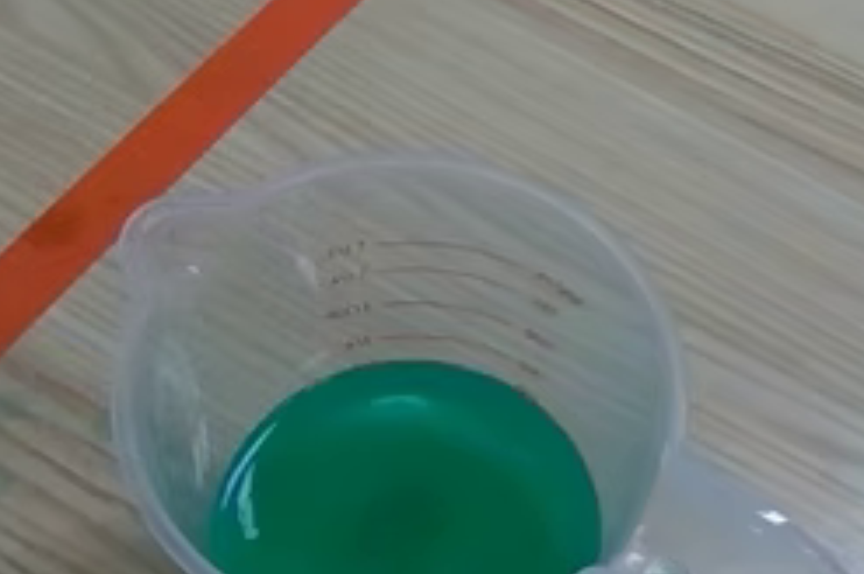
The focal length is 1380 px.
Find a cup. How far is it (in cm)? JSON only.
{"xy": [309, 274], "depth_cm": 25.8}
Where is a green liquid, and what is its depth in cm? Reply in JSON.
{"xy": [411, 495], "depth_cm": 29.2}
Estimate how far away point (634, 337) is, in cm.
24.6
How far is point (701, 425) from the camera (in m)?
0.33
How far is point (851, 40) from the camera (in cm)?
39.5
